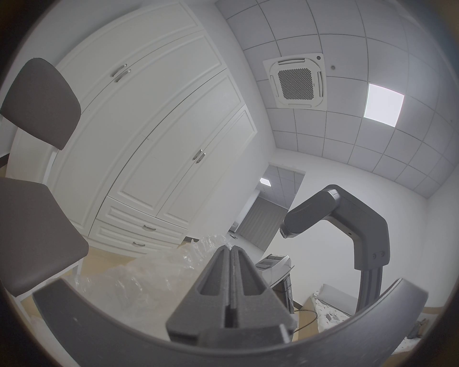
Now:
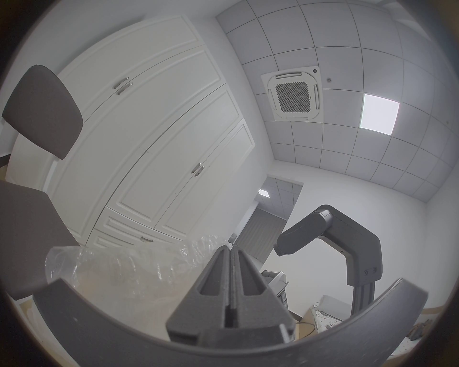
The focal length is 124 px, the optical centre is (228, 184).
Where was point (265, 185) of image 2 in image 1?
[267, 174]
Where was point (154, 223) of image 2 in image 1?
[156, 211]
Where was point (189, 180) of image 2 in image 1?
[190, 167]
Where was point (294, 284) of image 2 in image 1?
[298, 271]
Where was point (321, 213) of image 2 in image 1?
[329, 191]
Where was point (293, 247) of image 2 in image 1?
[301, 226]
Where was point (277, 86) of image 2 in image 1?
[279, 72]
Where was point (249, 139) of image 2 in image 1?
[251, 126]
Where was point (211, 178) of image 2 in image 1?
[213, 165]
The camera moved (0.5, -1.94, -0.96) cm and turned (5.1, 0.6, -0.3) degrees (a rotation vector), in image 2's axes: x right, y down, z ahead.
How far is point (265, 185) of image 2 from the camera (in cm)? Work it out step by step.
Same point in image 1: (267, 174)
Lens distortion: small
Corrected for the turn = (267, 174) rotated by (-5.1, -0.6, 0.3) degrees = (265, 185)
Disparity in x = 265 - 265 = 0 px, too small to triangulate
Depth by eye ≈ 458.1 cm
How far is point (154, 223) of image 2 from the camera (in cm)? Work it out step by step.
Same point in image 1: (156, 211)
Lens distortion: too large to triangulate
Depth by eye ≈ 84.3 cm
